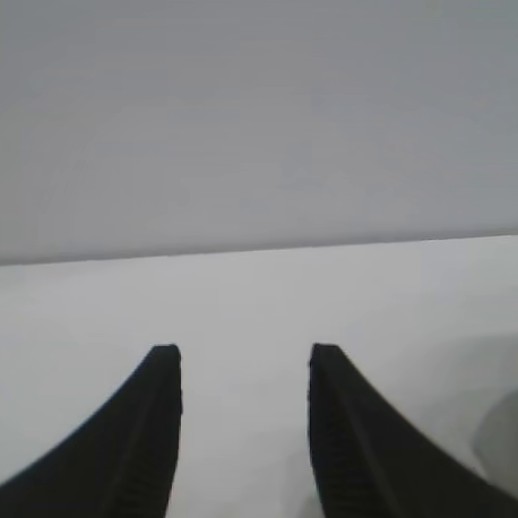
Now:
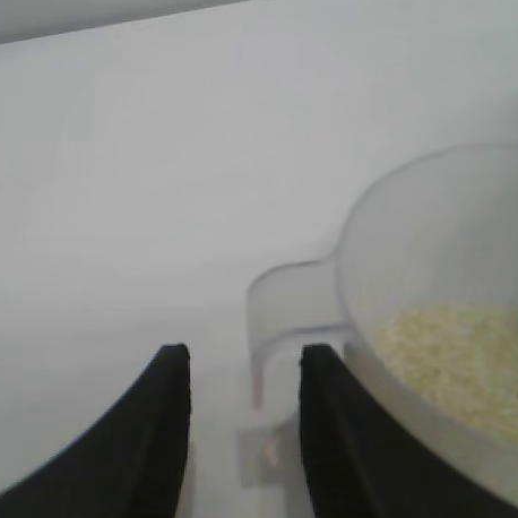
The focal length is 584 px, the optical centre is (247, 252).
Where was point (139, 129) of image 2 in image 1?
[206, 333]
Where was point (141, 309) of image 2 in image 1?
[213, 455]
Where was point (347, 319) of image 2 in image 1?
hidden
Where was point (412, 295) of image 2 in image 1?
hidden
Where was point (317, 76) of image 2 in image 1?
[322, 308]
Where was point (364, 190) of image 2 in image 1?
hidden
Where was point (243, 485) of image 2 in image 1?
out of view
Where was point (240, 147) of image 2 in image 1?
[272, 353]
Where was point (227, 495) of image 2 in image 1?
out of view
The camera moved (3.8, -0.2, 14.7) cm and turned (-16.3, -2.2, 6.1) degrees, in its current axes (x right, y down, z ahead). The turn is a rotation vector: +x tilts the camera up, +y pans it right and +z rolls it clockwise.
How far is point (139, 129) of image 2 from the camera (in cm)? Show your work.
Match in image 1: (206, 333)
Lens distortion: small
With the camera's turn undone = (206, 333) rotated by (16.3, 2.2, -6.1) degrees = (229, 169)
Disparity in x = 229 - 139 = 90 px
Pixels from centre = 229 - 247 = -18 px
Depth = (focal length * move right - pixels from centre * move ahead) / disparity = (584 * 3.8 - (-18) * 14.7) / 90 = (2219.2 - (-264.6)) / 90 = 2483.8 / 90 = 27.6 cm
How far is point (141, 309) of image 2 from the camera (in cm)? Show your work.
Match in image 1: (213, 455)
Lens distortion: small
With the camera's turn undone = (213, 455) rotated by (16.3, 2.2, -6.1) degrees = (249, 283)
Disparity in x = 249 - 141 = 108 px
Pixels from centre = 249 - 247 = 2 px
Depth = (focal length * move right - pixels from centre * move ahead) / disparity = (584 * 3.8 - 2 * 14.7) / 108 = (2219.2 - 29.4) / 108 = 2189.8 / 108 = 20.3 cm
